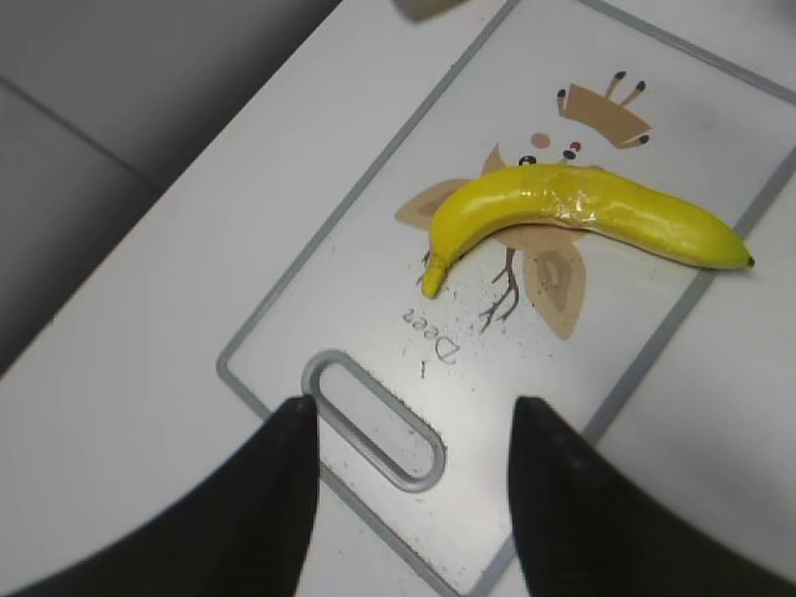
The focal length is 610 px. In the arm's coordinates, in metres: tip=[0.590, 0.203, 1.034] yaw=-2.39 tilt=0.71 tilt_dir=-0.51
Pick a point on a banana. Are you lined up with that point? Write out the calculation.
Banana: at (585, 198)
Going straight down, the gripper lands at: (517, 466)
Gap right in the picture ≈ 0.049 m
Gap up in the picture ≈ 0.147 m
Picture right, in the arm's axes = (cos(yaw), sin(yaw)) = (cos(-2.39), sin(-2.39)) = (-0.731, -0.683)
Picture up, in the arm's axes = (-sin(yaw), cos(yaw)) = (0.683, -0.731)
Move = gap right × picture right + gap up × picture up = 0.049 × (-0.731, -0.683) + 0.147 × (0.683, -0.731) = (0.065, -0.141) m
Target = tip + move = (0.590, 0.203) + (0.065, -0.141) = (0.655, 0.062) m
Length of the move = √(0.065² + (-0.141)²) = 0.155 m
Lined up (within 0.02 m)? 0.155 ≥ 0.02, so no
